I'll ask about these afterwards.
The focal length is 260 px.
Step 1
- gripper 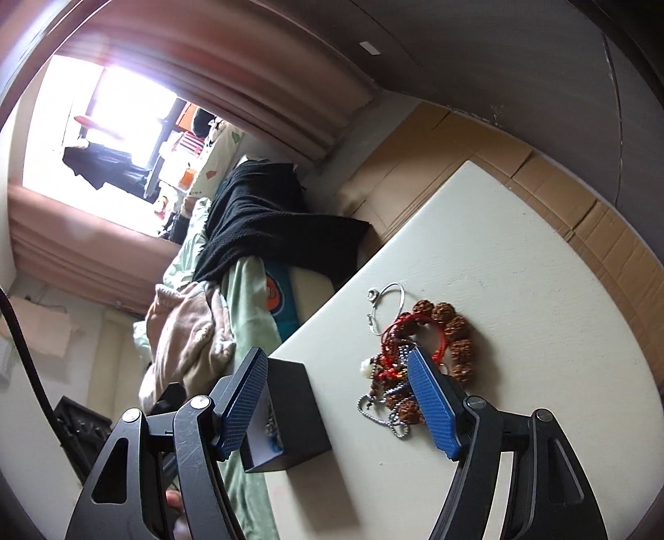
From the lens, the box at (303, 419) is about 23.8 centimeters away.
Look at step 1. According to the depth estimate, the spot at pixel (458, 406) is 7.1 centimeters from the camera.
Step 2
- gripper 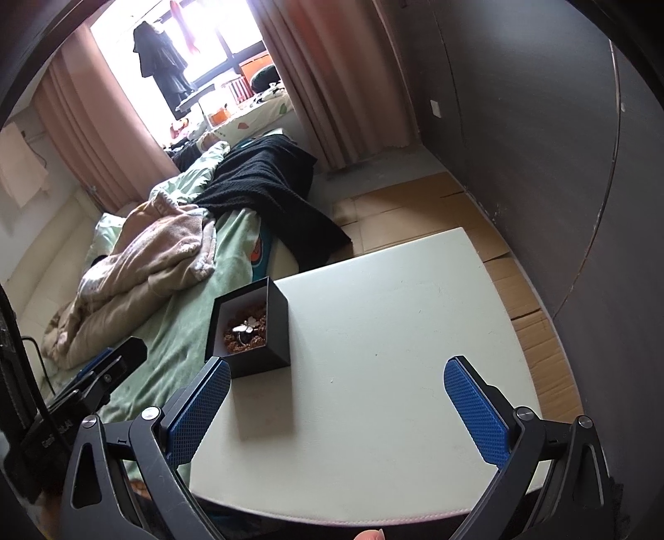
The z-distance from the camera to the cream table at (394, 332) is 29.6 centimeters.
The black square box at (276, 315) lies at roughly 33.4 centimeters from the camera.
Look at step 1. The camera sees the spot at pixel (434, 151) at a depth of 80.6 centimeters.
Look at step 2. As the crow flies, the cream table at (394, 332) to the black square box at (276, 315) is 15.4 centimeters.
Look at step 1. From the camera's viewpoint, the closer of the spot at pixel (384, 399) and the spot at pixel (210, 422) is the spot at pixel (210, 422).
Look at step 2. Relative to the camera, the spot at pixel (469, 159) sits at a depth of 87.4 centimeters.
